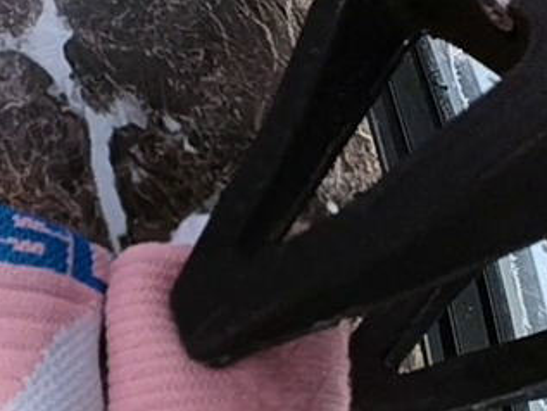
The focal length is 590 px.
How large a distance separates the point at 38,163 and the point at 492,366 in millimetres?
101

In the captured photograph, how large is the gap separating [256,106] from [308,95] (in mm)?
86

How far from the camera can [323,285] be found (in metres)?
0.075

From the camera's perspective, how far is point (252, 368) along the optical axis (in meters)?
0.085

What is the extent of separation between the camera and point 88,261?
9.6 cm

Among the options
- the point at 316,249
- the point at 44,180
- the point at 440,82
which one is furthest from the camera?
the point at 440,82

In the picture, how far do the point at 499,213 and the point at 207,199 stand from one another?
95mm

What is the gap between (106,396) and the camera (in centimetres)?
9.0

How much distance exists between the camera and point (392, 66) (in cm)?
9.3

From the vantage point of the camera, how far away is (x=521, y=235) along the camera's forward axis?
0.205ft

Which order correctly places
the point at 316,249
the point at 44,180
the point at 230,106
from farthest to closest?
1. the point at 230,106
2. the point at 44,180
3. the point at 316,249

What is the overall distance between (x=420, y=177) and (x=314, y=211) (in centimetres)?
10.2

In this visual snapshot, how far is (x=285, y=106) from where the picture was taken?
8.9 cm

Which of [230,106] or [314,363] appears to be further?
[230,106]

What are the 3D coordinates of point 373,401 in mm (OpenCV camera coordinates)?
(19, 36, 105)

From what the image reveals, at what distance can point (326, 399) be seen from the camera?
88 millimetres

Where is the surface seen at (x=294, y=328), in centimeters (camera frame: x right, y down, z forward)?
(0.3, 1.7, 7.9)

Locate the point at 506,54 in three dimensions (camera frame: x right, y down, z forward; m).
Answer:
(0.032, -0.021, 0.076)

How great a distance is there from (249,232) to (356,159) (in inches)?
4.32

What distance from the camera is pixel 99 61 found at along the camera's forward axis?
0.469ft

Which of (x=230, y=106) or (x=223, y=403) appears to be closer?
(x=223, y=403)

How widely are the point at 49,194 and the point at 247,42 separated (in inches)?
3.41

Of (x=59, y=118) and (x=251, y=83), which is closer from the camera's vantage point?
(x=59, y=118)
